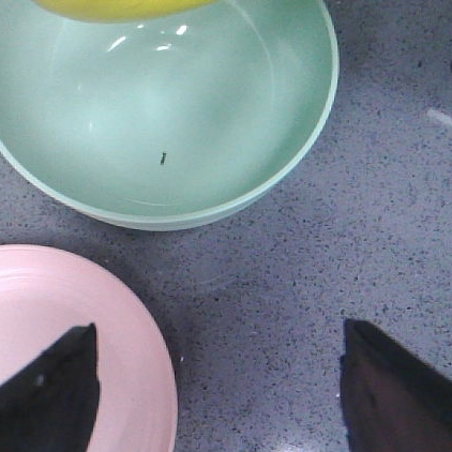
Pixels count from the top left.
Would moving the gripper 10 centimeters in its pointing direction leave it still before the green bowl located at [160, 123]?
Yes
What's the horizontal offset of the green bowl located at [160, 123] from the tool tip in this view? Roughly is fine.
4 centimeters to the left
